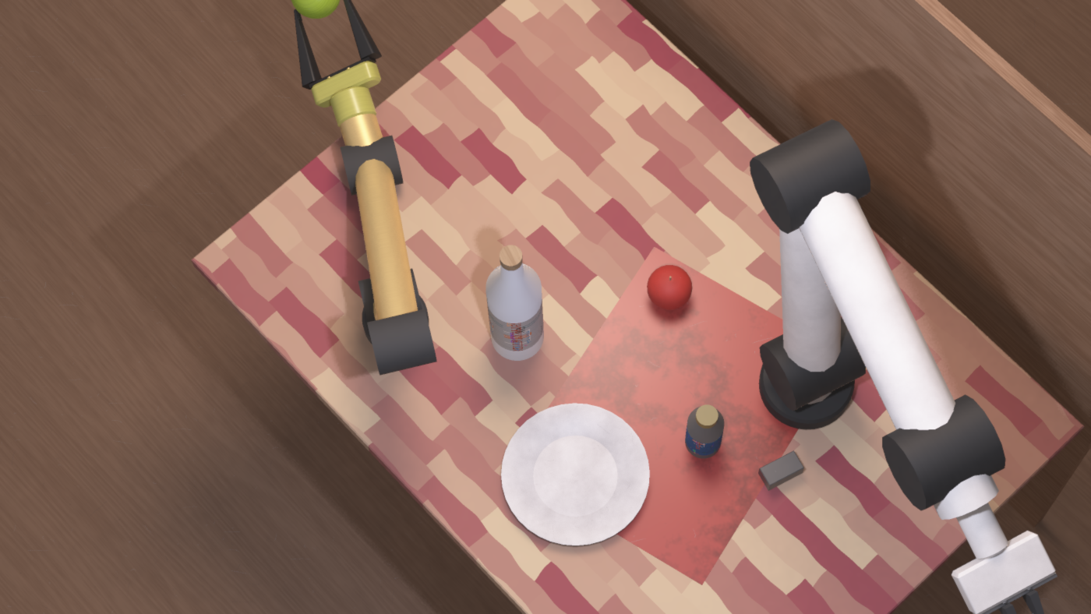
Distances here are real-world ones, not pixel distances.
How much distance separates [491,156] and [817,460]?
26.03 inches

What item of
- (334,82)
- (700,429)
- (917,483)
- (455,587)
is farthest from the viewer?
(455,587)

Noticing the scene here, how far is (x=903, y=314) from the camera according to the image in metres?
2.72

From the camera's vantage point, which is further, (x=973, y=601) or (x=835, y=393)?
(x=835, y=393)

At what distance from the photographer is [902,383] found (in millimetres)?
2708

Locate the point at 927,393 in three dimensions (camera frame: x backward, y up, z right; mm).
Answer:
(-2705, -102, 453)

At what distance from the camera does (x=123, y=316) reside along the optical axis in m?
3.97

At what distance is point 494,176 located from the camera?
337.0 centimetres

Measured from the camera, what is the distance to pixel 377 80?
3.34 metres

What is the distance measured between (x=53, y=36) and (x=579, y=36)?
119.6 centimetres

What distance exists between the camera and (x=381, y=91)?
4.12m

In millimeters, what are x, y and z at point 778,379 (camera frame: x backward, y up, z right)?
(-3137, -100, 319)

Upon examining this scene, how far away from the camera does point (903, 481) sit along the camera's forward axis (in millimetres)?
2746

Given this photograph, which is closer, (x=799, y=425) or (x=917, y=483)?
(x=917, y=483)

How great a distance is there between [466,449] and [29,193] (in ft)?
4.05

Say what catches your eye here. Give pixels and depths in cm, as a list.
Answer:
- block (781, 471): 317.0 cm

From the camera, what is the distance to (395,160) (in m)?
3.30

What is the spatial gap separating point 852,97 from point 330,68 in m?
1.25
